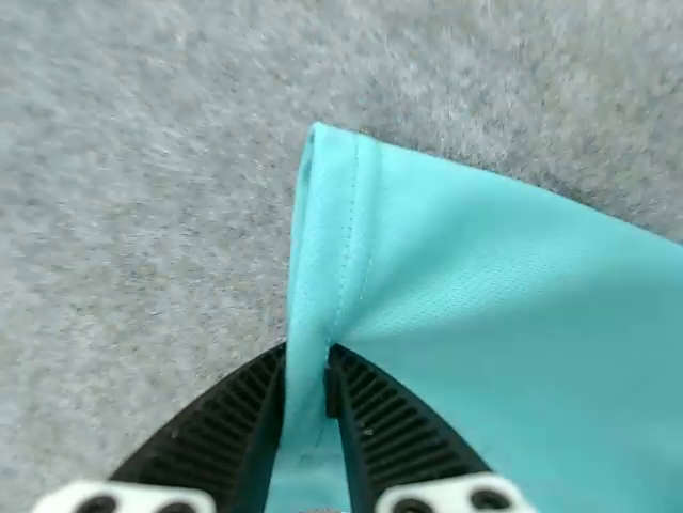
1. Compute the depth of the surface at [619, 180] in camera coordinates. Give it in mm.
171 millimeters
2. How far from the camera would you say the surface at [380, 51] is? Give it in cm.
16.0 centimeters
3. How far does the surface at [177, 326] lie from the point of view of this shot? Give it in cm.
18.8 centimeters
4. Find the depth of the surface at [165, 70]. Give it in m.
0.163 meters
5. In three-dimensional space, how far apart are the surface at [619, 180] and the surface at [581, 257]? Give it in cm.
4.4 centimeters
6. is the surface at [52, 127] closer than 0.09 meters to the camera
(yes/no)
no
